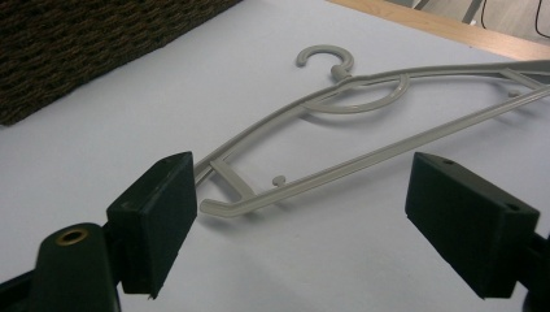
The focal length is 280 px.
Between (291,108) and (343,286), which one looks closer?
(343,286)

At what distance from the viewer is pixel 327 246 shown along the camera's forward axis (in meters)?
0.201

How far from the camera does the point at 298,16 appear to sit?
0.398 metres

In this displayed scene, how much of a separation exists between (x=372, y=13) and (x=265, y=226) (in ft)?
1.269

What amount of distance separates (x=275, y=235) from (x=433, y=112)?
0.199 meters

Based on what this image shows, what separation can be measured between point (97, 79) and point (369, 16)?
14.10 inches

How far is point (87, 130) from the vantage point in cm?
27.4

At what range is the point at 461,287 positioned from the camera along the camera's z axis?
0.597 feet

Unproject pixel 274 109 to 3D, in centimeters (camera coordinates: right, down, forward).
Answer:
(0.0, -4.6, 28.6)

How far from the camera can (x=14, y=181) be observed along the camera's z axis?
0.240 metres

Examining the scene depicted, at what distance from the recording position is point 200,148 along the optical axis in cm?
25.7

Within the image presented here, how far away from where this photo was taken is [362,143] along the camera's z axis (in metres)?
0.256

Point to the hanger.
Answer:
[362, 133]

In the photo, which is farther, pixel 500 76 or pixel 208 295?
pixel 500 76

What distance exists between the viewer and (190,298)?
18.2cm

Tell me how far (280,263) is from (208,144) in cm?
12.5

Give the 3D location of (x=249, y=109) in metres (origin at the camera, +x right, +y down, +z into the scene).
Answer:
(-0.025, -0.046, 0.286)

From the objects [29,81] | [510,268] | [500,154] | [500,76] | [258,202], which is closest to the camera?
[510,268]
